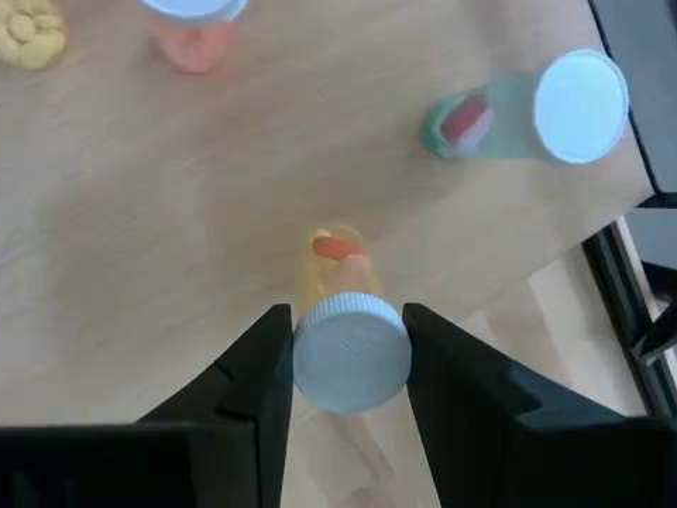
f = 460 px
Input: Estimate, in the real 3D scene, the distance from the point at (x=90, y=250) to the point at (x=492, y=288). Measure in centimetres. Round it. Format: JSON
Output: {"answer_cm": 15}
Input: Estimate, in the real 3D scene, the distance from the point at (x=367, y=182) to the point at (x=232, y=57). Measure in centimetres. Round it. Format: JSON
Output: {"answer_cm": 6}
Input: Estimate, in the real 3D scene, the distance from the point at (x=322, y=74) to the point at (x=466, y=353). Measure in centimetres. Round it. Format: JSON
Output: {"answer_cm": 11}
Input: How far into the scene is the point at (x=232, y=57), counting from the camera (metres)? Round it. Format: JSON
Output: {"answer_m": 0.15}
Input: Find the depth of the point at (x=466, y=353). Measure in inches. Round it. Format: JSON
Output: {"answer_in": 3}
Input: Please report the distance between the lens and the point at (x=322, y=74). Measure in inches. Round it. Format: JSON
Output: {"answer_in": 6}
